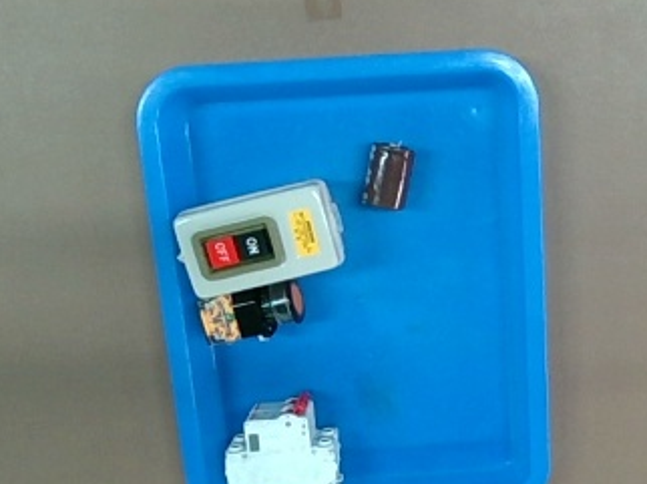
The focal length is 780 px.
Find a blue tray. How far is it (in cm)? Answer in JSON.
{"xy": [418, 344], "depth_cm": 57.4}
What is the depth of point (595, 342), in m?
0.581
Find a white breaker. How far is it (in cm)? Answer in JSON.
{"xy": [280, 458], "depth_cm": 55.0}
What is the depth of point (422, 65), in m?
0.503
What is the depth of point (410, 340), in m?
0.573
